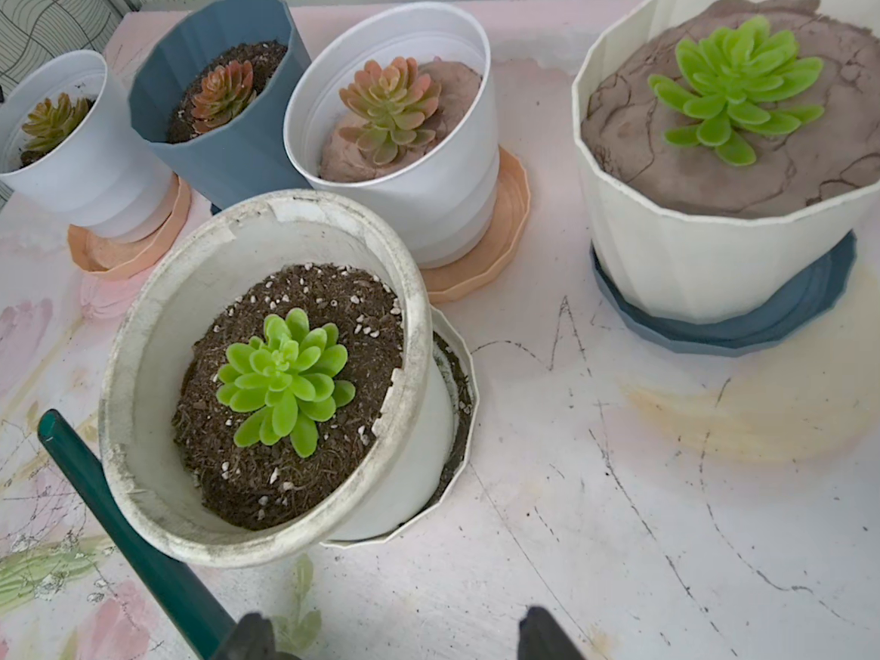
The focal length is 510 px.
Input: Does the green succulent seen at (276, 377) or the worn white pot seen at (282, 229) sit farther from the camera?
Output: The worn white pot
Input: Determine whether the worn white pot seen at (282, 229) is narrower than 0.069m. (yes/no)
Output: No
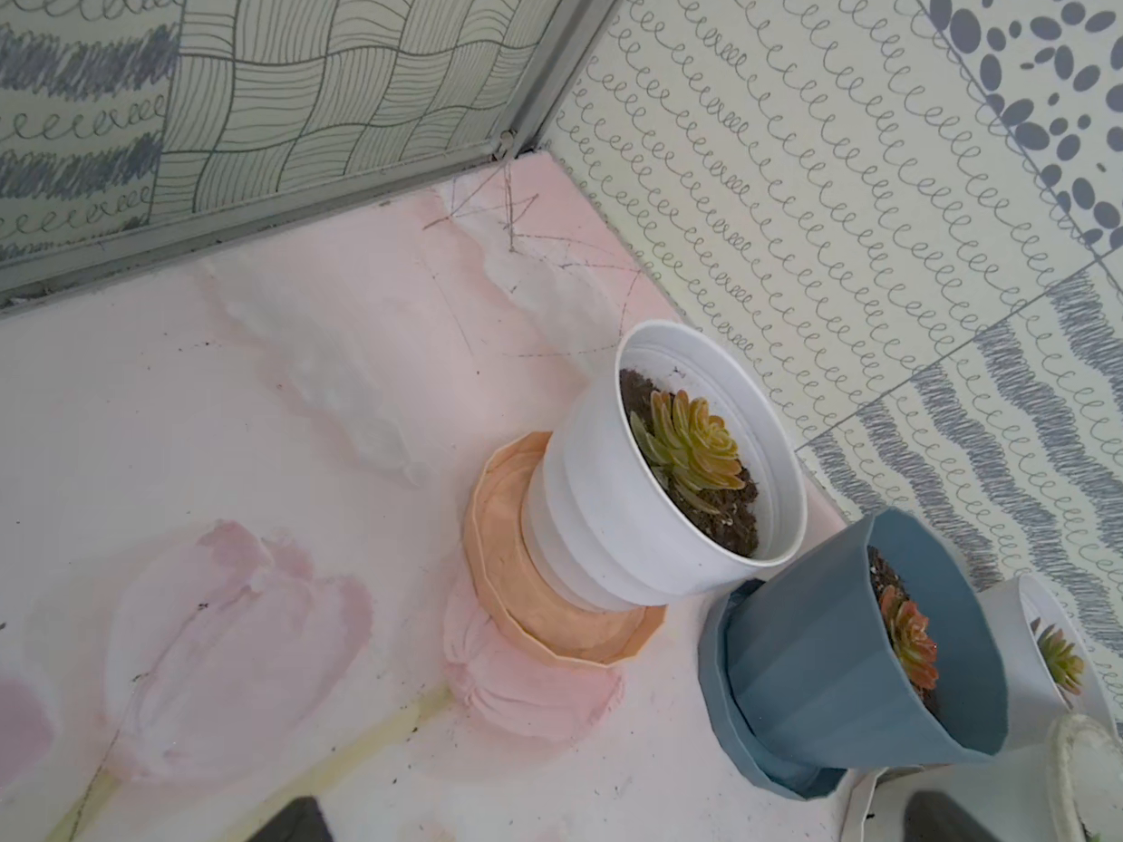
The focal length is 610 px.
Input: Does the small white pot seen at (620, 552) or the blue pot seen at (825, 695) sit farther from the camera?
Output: The blue pot
